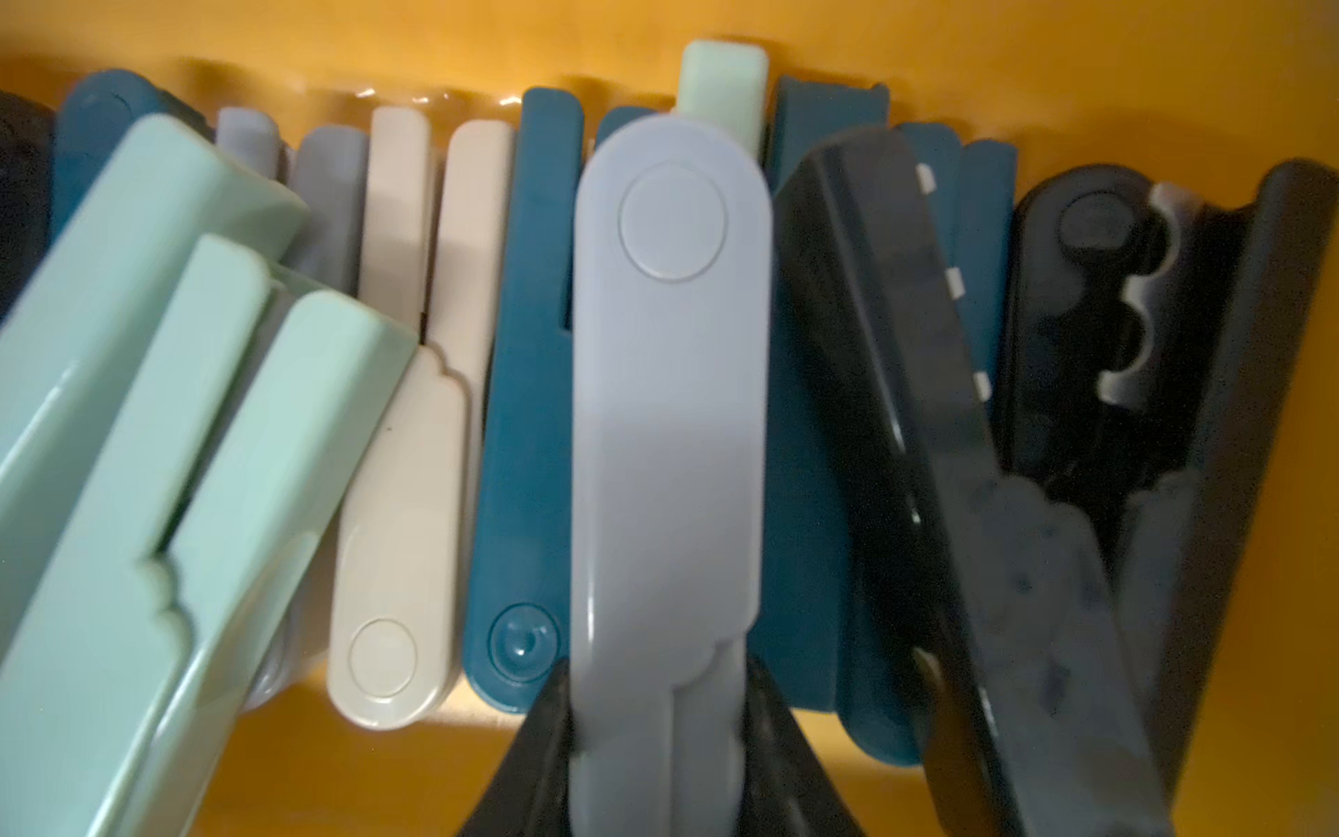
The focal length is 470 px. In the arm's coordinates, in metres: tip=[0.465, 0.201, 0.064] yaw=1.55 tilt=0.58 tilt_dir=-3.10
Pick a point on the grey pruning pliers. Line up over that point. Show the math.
Grey pruning pliers: at (670, 434)
Where the gripper would land: (663, 683)
Gap right in the image: about 0.002 m
Gap up in the image: about 0.045 m
Image right, in the arm's axes = (cos(yaw), sin(yaw)) = (cos(1.55), sin(1.55)) = (0.021, 1.000)
Image up, in the arm's axes = (-sin(yaw), cos(yaw)) = (-1.000, 0.021)
Move = gap right * image right + gap up * image up = 0.002 * (0.021, 1.000) + 0.045 * (-1.000, 0.021) = (-0.045, 0.003) m
Goal = tip + move = (0.465, 0.201) + (-0.045, 0.003) = (0.420, 0.204) m
Distance to move = sqrt((-0.045)^2 + 0.003^2) = 0.045 m
Already lined up (within 0.02 m)? 0.045 >= 0.02, so no
